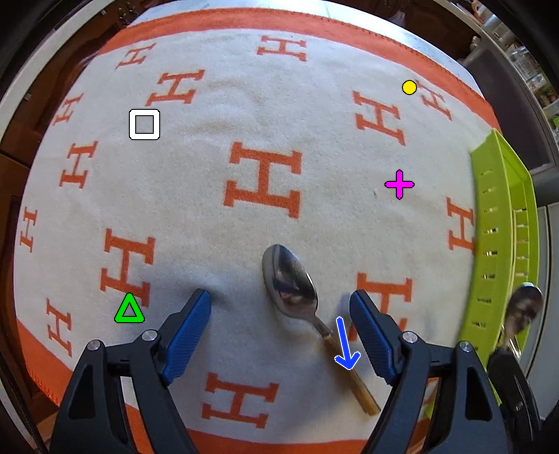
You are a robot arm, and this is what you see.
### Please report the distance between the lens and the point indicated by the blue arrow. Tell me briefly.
Roughly 0.118m.

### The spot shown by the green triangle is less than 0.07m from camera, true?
no

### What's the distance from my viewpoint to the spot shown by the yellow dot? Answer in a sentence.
I'd say 0.154m.

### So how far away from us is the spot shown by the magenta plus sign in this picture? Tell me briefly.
0.137m, roughly.

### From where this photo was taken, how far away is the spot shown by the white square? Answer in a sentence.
It's about 0.129m away.

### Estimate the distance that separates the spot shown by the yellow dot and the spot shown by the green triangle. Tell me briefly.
Around 0.318m.

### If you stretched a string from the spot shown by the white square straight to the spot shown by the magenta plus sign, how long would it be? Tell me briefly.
0.201m

